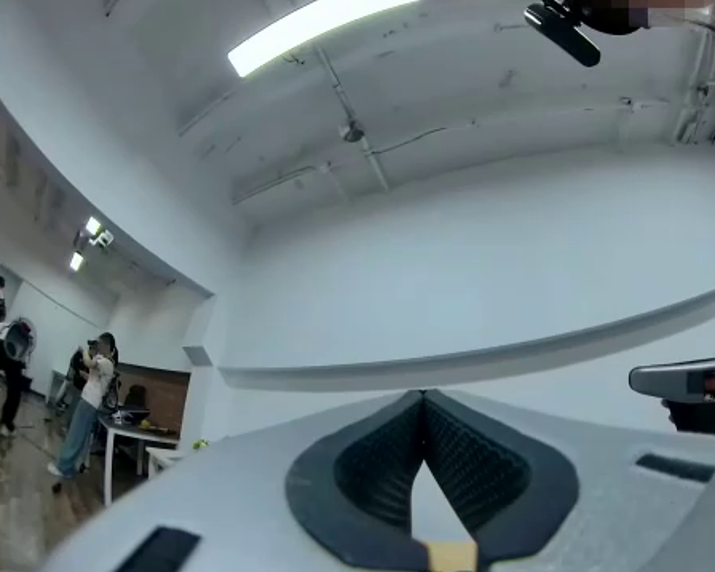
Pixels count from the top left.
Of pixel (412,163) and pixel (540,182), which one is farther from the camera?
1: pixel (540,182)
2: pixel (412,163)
2

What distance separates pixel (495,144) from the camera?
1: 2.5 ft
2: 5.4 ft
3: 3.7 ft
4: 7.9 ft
2

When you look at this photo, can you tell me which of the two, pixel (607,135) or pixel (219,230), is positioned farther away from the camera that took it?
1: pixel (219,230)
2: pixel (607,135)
1

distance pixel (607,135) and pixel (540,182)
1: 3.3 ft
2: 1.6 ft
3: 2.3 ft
1

